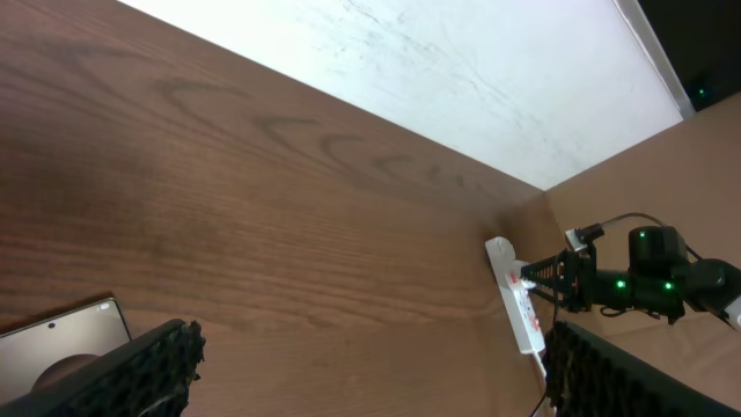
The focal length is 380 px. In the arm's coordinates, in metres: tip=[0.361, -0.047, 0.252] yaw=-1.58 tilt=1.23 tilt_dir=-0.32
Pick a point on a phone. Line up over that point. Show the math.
Phone: at (50, 348)
Going straight down, the gripper lands: below the picture
Gap right in the picture ≈ -0.059 m
Gap up in the picture ≈ 0.042 m
Picture right, in the arm's axes = (cos(yaw), sin(yaw)) = (cos(-1.58), sin(-1.58)) = (-0.009, -1.000)
Picture up, in the arm's axes = (-sin(yaw), cos(yaw)) = (1.000, -0.009)
Move = gap right * picture right + gap up * picture up = -0.059 * (-0.009, -1.000) + 0.042 * (1.000, -0.009) = (0.043, 0.059) m
New position = tip + move = (0.361, -0.047) + (0.043, 0.059) = (0.404, 0.012) m
Length of the move = sqrt(0.043^2 + 0.059^2) = 0.073 m
Lined up before moving (within 0.02 m)? 0.073 >= 0.02, so no
